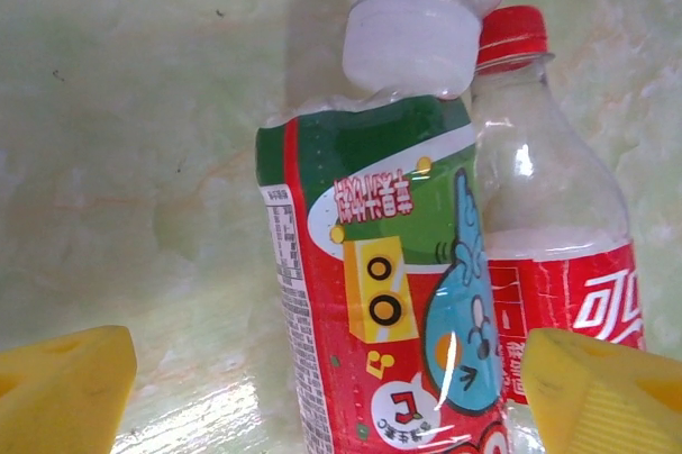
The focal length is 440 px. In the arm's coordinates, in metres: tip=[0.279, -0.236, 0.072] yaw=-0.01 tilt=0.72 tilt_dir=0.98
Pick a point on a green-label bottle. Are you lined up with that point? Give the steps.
Green-label bottle: at (378, 285)
Going straight down, the gripper lands at: (298, 307)
Offset right in the picture ~ 0.013 m
Offset up in the picture ~ 0.006 m
Picture right, in the arm's axes = (cos(yaw), sin(yaw)) = (cos(-0.01), sin(-0.01)) = (1.000, -0.010)
Picture up, in the arm's axes = (-sin(yaw), cos(yaw)) = (0.010, 1.000)
Move = offset right * picture right + offset up * picture up = 0.013 * (1.000, -0.010) + 0.006 * (0.010, 1.000) = (0.013, 0.006) m
New position = tip + move = (0.279, -0.236) + (0.013, 0.006) = (0.292, -0.230) m
Length of the move = sqrt(0.013**2 + 0.006**2) = 0.014 m
Lined up (within 0.02 m)? 0.014 < 0.02, so yes
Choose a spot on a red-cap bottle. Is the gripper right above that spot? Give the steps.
Red-cap bottle: at (547, 241)
Going straight down, the gripper lands at: (298, 307)
Offset right in the picture ~ 0.077 m
Offset up in the picture ~ 0.016 m
Picture right, in the arm's axes = (cos(yaw), sin(yaw)) = (cos(-0.01), sin(-0.01)) = (1.000, -0.010)
Picture up, in the arm's axes = (-sin(yaw), cos(yaw)) = (0.010, 1.000)
Move = offset right * picture right + offset up * picture up = 0.077 * (1.000, -0.010) + 0.016 * (0.010, 1.000) = (0.077, 0.015) m
New position = tip + move = (0.279, -0.236) + (0.077, 0.015) = (0.356, -0.221) m
Length of the move = sqrt(0.077**2 + 0.015**2) = 0.078 m
Lined up (within 0.02 m)? 0.078 >= 0.02, so no
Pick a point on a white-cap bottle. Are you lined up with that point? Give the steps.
White-cap bottle: at (412, 27)
Going straight down, the gripper lands at: (298, 307)
Offset right in the picture ~ 0.028 m
Offset up in the picture ~ 0.073 m
Picture right, in the arm's axes = (cos(yaw), sin(yaw)) = (cos(-0.01), sin(-0.01)) = (1.000, -0.010)
Picture up, in the arm's axes = (-sin(yaw), cos(yaw)) = (0.010, 1.000)
Move = offset right * picture right + offset up * picture up = 0.028 * (1.000, -0.010) + 0.073 * (0.010, 1.000) = (0.029, 0.073) m
New position = tip + move = (0.279, -0.236) + (0.029, 0.073) = (0.308, -0.163) m
Length of the move = sqrt(0.029**2 + 0.073**2) = 0.079 m
Lined up (within 0.02 m)? 0.079 >= 0.02, so no
